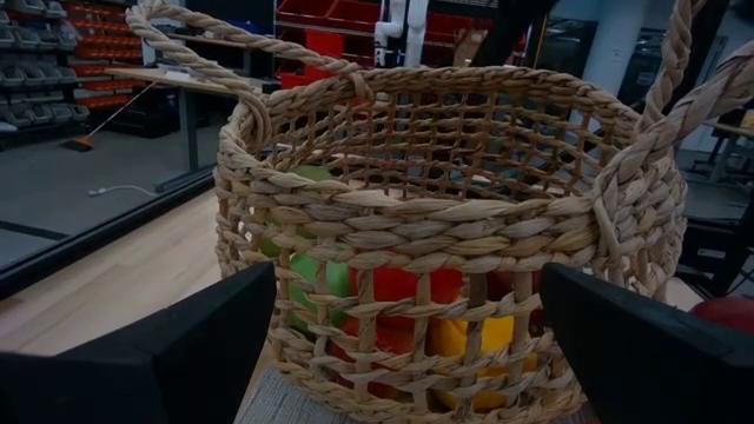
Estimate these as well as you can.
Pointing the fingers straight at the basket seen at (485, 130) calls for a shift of 9.1 centimeters right and 0.8 centimeters up.
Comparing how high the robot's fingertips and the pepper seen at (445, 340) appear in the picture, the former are higher.
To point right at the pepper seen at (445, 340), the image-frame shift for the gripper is down.
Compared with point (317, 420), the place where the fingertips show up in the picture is higher.
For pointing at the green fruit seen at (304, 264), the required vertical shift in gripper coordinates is down.
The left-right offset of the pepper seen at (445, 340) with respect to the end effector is 2.0 centimeters right.
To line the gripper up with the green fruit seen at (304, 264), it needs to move 4.8 centimeters left.
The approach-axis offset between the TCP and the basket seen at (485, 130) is 27.7 centimeters.
